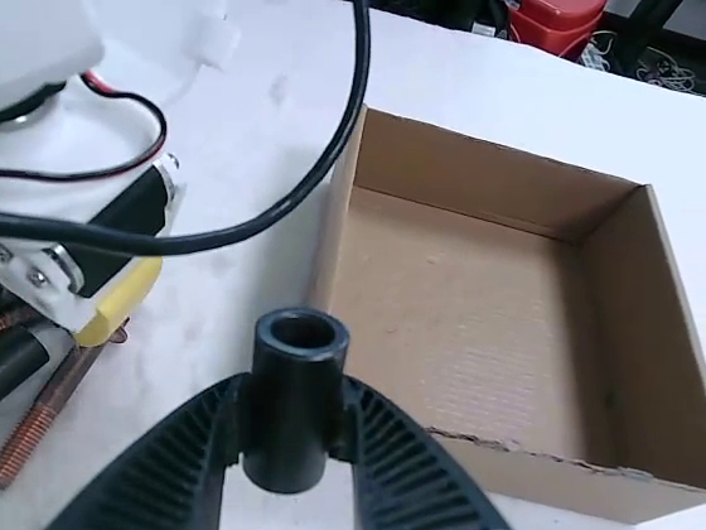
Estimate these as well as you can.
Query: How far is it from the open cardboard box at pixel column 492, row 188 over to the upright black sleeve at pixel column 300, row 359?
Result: about 8 inches
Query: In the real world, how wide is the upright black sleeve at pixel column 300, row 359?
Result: about 1 inch
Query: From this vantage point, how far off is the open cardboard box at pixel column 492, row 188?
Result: about 11 inches
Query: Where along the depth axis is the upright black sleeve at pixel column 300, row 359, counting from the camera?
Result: about 4 inches
